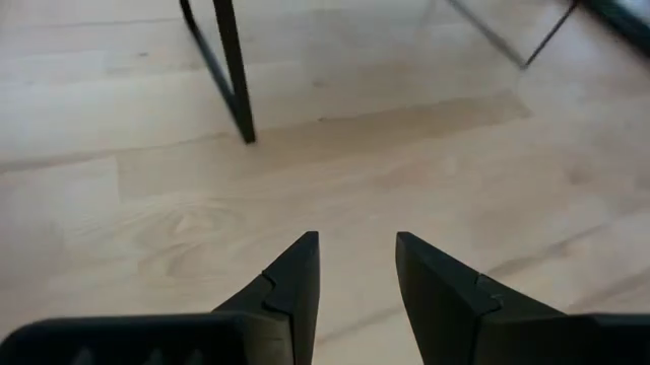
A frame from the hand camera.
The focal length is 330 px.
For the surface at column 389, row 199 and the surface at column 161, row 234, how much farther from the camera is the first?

2.0 inches

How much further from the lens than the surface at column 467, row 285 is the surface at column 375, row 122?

11.0 inches

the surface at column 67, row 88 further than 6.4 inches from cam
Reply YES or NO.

YES

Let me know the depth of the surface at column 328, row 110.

13.6 inches

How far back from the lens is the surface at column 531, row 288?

10.8 inches

